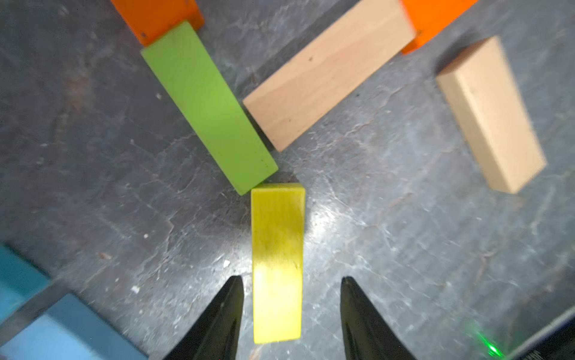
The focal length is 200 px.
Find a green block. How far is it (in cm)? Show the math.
Location: (176, 56)
Opposite edges: (190, 124), (233, 94)
Span in pixels = √((233 − 190)² + (124 − 94)²) = 52 px
True span ≈ 2.4 cm
Depth = focal length × true span / span in pixels = 200 × 2.4 / 52 = 9.2 cm
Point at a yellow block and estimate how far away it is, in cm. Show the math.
Location: (278, 200)
Opposite edges: (278, 184), (278, 340)
Span in pixels = 340 − 184 = 156 px
True span ≈ 9.1 cm
Depth = focal length × true span / span in pixels = 200 × 9.1 / 156 = 11.7 cm
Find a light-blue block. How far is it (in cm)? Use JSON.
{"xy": [69, 334], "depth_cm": 10.0}
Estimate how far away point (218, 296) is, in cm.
8.0
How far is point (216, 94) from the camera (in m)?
0.095
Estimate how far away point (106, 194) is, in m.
0.105
